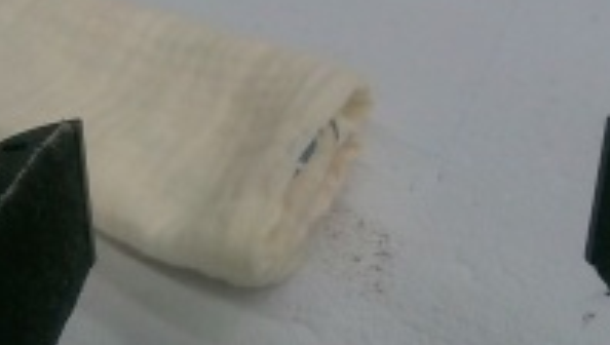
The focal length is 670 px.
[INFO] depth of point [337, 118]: 18.5 centimeters
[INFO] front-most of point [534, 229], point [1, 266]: Point [1, 266]
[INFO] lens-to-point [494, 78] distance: 23.3 centimeters
